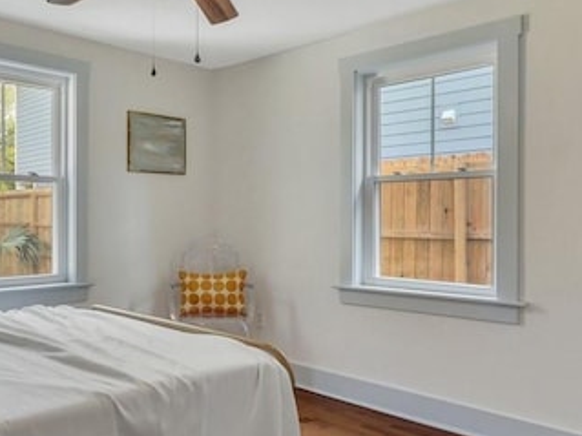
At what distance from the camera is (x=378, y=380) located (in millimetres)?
3636

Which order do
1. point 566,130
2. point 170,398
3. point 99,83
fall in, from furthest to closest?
point 99,83, point 566,130, point 170,398

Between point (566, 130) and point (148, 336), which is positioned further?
point (566, 130)

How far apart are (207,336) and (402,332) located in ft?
5.47

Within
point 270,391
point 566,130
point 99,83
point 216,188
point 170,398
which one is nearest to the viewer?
point 170,398

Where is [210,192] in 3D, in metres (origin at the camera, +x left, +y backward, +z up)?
(0.67, -4.48, 0.21)

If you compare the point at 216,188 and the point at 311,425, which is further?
the point at 216,188

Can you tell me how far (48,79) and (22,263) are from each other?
1.21 metres

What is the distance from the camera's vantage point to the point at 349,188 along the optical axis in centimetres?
373

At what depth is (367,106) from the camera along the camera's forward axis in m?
3.76

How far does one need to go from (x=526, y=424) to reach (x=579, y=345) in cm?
49

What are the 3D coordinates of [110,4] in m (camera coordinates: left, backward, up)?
(1.01, -2.97, 1.19)

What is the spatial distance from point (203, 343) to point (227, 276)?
1.89 meters

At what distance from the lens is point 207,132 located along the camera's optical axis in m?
4.43

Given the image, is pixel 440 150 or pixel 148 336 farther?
pixel 440 150

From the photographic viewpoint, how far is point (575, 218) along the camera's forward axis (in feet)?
9.88

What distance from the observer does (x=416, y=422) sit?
11.3 feet

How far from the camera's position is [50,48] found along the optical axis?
10.8 feet

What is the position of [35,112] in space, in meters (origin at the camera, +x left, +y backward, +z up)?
(1.65, -3.36, 0.69)

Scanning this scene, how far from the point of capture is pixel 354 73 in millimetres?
3695

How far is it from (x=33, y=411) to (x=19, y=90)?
2.57 m

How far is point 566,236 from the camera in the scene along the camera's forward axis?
3.04m

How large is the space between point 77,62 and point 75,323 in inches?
76.2
